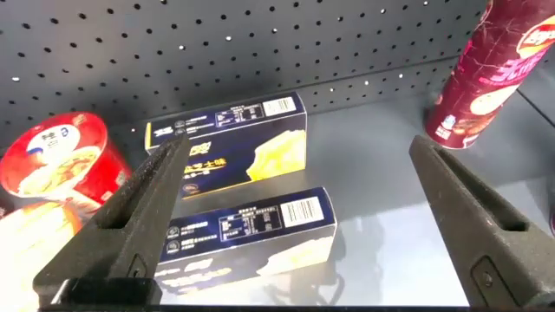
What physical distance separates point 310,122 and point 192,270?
261 mm

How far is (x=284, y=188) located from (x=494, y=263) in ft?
0.919

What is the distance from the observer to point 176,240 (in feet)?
0.696

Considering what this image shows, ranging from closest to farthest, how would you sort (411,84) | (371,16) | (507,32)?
(507,32), (371,16), (411,84)

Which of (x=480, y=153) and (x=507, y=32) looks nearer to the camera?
(x=507, y=32)

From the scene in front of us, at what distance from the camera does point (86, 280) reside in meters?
0.063

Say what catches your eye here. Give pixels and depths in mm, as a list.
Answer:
- red cup (57, 165): 263 mm

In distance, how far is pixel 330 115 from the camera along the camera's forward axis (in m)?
0.415

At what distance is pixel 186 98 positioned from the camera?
1.159ft

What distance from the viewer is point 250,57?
32.5cm

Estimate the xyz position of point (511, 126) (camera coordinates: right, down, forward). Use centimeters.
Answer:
(32.3, -4.8, 38.4)

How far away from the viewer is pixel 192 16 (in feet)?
0.900

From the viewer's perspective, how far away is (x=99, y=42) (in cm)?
27.6

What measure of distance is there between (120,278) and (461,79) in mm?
351

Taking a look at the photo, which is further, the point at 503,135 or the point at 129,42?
the point at 503,135

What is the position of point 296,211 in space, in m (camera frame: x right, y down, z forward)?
(0.016, 0.039, 0.220)

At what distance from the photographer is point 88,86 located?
31.1 cm

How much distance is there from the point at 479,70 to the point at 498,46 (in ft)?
0.093
